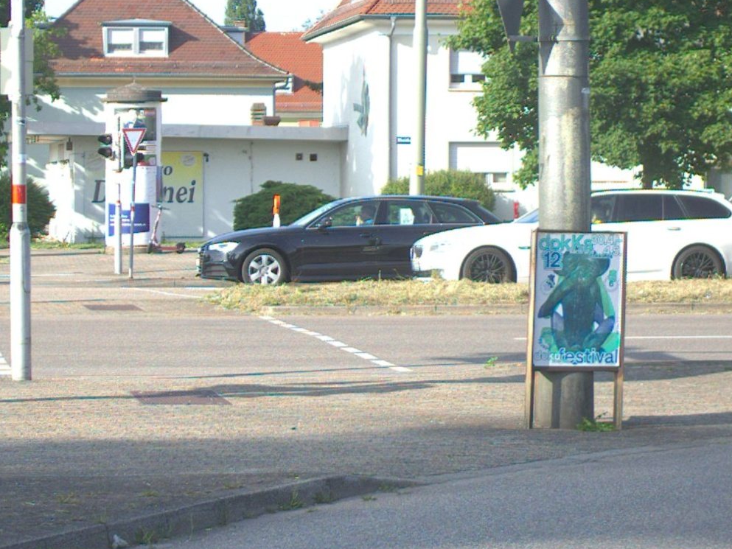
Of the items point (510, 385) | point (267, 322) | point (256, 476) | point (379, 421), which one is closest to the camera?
point (256, 476)

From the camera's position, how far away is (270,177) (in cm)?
7684

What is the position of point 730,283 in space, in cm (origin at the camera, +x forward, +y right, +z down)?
(3216, 460, 11)

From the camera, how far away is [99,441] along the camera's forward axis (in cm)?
1517

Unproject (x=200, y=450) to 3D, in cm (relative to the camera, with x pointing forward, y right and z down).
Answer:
(1461, -96, 101)

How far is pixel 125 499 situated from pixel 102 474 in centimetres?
165

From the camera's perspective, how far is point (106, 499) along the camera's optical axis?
37.4ft

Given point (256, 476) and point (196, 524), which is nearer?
point (196, 524)

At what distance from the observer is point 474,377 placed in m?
20.8

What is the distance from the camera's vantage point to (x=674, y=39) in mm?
58545

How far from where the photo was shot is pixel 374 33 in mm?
74968

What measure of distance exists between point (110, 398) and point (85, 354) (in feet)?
17.1

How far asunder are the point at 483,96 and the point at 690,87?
14.6 meters

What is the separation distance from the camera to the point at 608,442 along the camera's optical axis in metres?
15.6

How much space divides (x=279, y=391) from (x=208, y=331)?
7108 mm

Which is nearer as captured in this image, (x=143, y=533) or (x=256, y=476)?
(x=143, y=533)

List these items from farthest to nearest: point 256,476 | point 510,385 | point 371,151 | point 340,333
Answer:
point 371,151
point 340,333
point 510,385
point 256,476

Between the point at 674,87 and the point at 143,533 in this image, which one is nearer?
the point at 143,533

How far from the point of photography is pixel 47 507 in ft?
36.6

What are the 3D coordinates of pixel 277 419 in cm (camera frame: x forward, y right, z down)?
(1656, -58, 95)

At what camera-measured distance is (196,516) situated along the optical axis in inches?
438

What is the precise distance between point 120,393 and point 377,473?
524 cm

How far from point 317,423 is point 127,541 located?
19.5 ft
